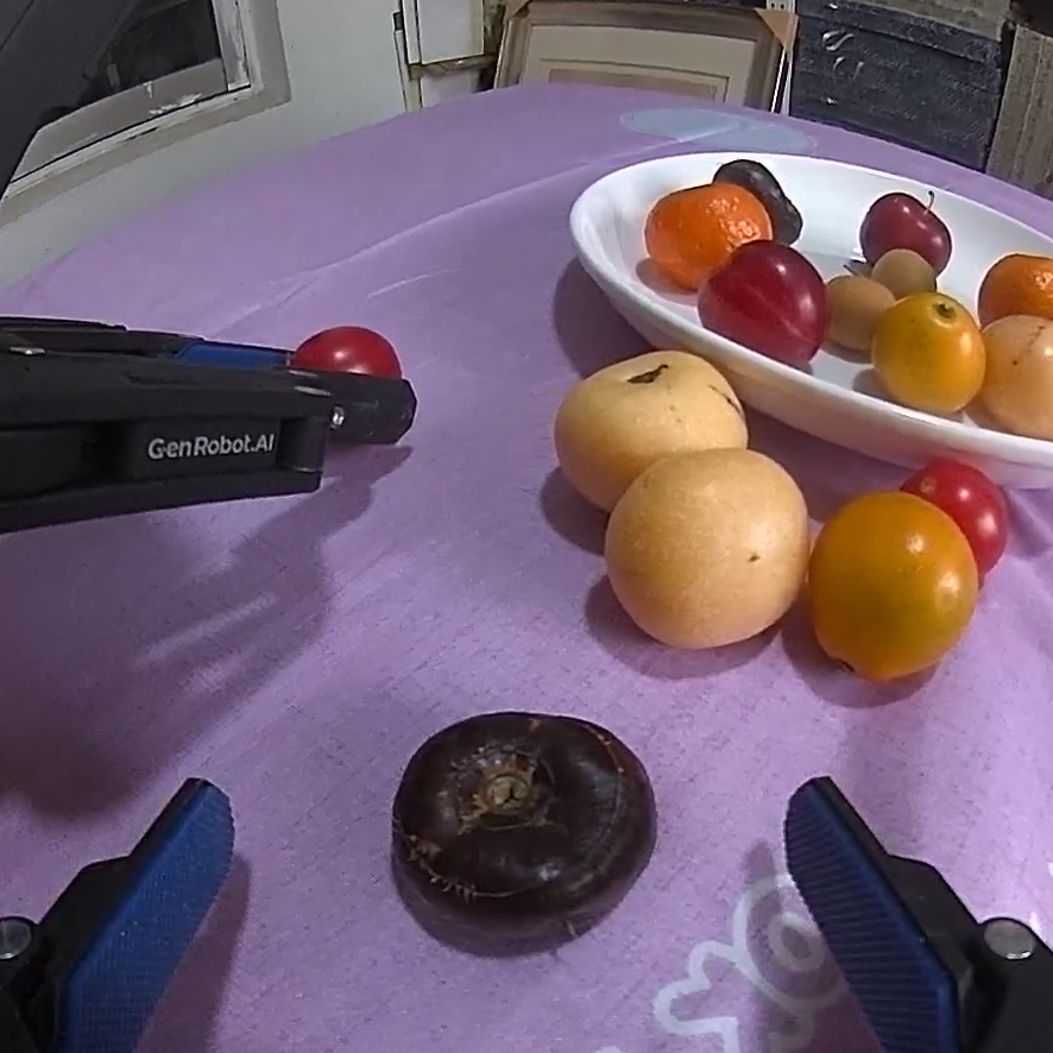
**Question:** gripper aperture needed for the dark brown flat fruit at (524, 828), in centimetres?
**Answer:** 4 centimetres.

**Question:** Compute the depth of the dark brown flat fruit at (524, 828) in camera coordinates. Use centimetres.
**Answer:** 11 centimetres.

